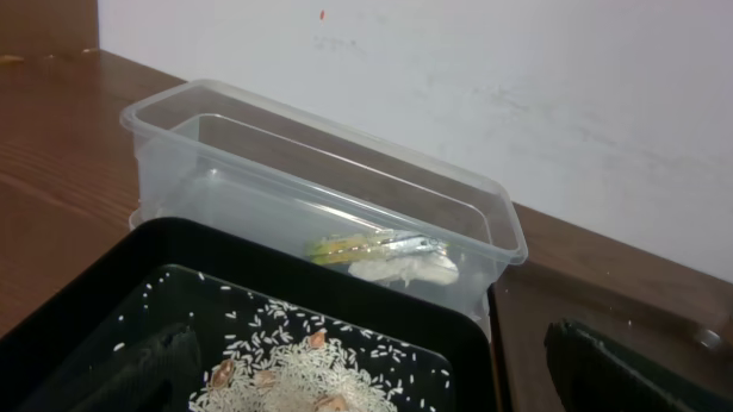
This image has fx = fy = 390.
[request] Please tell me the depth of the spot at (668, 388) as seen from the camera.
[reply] 6.0 centimetres
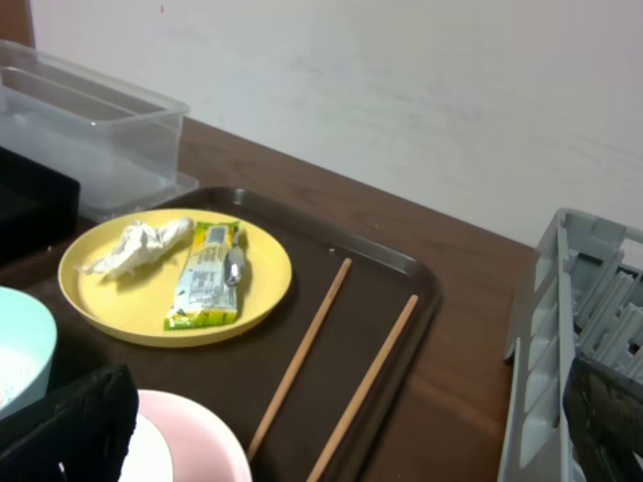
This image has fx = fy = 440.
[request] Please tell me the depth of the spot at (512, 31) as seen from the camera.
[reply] 49.9 centimetres
